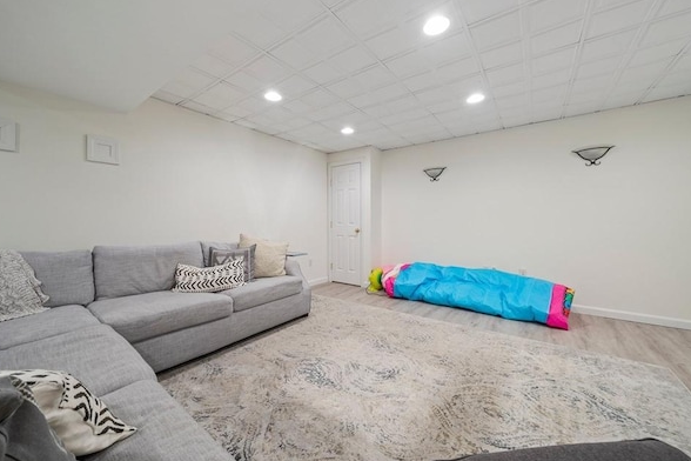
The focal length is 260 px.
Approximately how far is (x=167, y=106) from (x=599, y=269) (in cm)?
553

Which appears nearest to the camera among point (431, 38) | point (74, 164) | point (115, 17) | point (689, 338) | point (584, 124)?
point (115, 17)

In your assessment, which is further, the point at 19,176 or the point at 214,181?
the point at 214,181

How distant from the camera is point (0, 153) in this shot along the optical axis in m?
1.96

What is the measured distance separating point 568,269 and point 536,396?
2455 millimetres

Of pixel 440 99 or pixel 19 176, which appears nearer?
pixel 19 176

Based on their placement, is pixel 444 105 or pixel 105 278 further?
pixel 444 105

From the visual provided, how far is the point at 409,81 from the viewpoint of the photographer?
2.52m

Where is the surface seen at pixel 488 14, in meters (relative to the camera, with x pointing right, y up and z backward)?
(0.94, 1.43, -1.72)

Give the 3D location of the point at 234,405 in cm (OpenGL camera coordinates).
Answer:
(-70, -109, -163)

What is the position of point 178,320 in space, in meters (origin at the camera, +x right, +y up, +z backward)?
(-1.27, -0.67, -1.95)

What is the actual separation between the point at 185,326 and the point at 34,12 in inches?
81.2

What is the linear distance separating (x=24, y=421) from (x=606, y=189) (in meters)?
4.79

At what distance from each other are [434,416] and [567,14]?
270 centimetres

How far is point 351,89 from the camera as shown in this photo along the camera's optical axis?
8.66 feet

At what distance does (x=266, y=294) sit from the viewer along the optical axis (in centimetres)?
260

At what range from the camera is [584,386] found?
1.91 meters

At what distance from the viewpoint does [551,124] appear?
355 centimetres

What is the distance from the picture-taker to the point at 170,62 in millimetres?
1828

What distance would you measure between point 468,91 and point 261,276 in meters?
3.03

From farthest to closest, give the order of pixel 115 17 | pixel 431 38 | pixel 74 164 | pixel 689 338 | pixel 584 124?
pixel 584 124 → pixel 689 338 → pixel 74 164 → pixel 431 38 → pixel 115 17

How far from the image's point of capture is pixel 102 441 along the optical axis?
74 cm

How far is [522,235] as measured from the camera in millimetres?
3807
